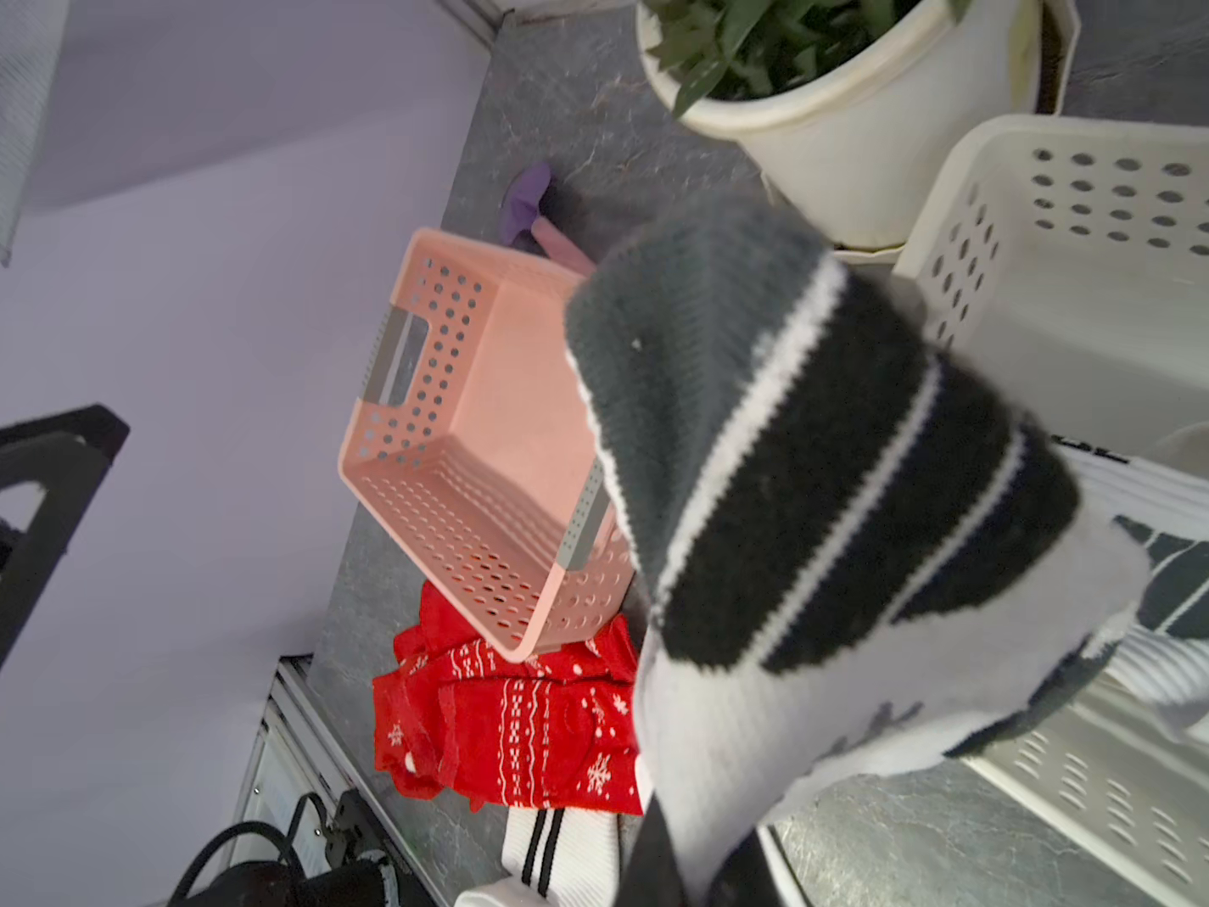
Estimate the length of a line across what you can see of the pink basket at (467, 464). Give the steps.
True size ≈ 31.1 cm
Edge pixels: (434, 231), (511, 660)
Apparent size = √((511 - 434)² + (660 - 231)²) = 436 px
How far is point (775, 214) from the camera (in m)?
0.062
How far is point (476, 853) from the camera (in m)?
0.447
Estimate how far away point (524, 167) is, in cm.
51.5
